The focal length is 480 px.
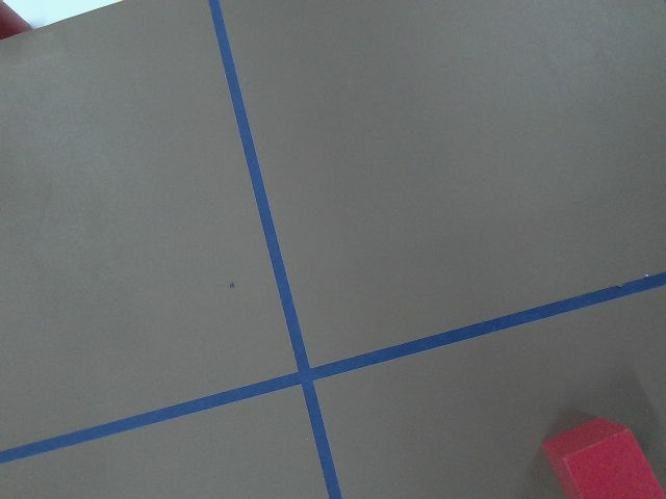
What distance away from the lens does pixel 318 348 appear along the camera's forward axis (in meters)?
0.410

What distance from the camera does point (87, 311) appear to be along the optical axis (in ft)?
1.426

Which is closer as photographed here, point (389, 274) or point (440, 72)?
point (389, 274)

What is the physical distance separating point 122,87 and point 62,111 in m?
0.063

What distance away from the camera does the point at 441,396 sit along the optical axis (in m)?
0.394

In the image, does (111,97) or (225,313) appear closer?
(225,313)

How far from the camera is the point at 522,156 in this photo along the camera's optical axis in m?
0.421

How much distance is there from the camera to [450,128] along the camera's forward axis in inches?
16.98

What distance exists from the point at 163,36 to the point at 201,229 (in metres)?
0.201

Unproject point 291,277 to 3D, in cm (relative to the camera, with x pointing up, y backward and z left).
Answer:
(-2.2, -42.2, 3.6)

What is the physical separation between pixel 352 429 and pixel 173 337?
173mm

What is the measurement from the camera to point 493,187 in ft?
1.374

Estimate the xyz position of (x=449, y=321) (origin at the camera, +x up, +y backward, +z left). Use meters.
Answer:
(-0.059, -0.403, -0.097)

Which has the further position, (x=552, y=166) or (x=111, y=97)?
(x=111, y=97)

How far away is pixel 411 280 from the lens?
0.412 m

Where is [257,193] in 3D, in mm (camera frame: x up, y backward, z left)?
(52, -438, 69)

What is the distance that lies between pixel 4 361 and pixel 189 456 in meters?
0.193

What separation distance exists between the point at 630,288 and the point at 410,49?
0.282m

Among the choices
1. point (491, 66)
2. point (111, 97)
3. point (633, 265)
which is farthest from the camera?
point (111, 97)

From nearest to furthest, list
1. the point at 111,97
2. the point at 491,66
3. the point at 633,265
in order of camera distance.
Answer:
the point at 633,265 < the point at 491,66 < the point at 111,97

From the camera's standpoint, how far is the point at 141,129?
46.0 cm

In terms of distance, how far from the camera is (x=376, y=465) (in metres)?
0.390

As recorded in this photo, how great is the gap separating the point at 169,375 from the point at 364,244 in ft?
0.669
